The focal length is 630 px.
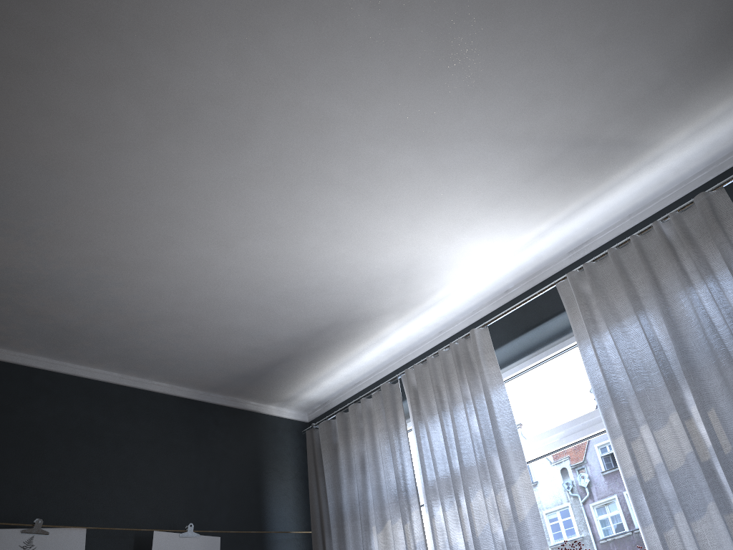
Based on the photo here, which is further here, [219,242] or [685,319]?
[219,242]

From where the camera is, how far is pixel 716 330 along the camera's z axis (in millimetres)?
2447

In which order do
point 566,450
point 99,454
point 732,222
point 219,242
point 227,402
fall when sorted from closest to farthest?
point 732,222 < point 219,242 < point 566,450 < point 99,454 < point 227,402

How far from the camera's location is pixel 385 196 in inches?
109

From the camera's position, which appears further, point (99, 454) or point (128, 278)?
point (99, 454)

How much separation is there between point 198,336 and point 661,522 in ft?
7.96

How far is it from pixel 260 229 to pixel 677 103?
180cm

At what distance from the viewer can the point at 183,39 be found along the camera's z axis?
2.03 metres

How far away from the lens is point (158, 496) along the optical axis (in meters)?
3.61

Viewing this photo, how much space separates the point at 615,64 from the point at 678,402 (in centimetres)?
131

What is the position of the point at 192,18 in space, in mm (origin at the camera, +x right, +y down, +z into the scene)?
(-540, -827, 1974)

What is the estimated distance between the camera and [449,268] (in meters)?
3.29

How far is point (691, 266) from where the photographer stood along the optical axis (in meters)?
2.63

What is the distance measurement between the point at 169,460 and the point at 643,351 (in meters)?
2.68

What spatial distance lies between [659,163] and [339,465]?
2526mm

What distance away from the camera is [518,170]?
2.74 m

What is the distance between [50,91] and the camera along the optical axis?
6.97 ft

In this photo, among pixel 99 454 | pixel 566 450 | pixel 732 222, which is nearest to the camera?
pixel 732 222

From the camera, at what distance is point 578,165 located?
2757mm

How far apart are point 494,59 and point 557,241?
4.08 ft

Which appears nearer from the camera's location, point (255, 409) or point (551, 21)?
point (551, 21)

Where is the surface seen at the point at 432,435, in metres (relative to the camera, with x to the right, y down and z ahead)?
(0.35, 0.80, 3.39)

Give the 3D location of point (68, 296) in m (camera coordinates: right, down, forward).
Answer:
(-1.45, 0.05, 3.08)
